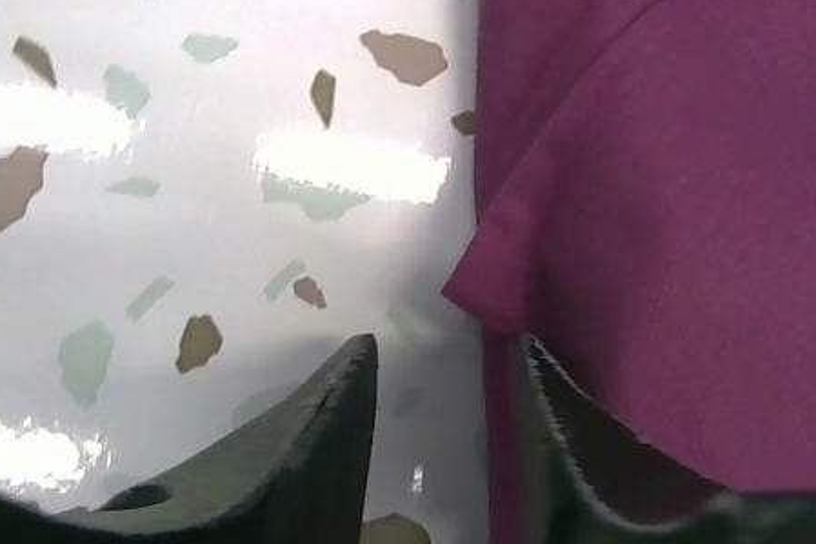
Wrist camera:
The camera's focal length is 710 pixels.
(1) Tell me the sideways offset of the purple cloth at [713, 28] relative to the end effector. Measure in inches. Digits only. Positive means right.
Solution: 2.5
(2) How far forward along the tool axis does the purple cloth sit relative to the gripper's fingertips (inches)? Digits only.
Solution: 2.6
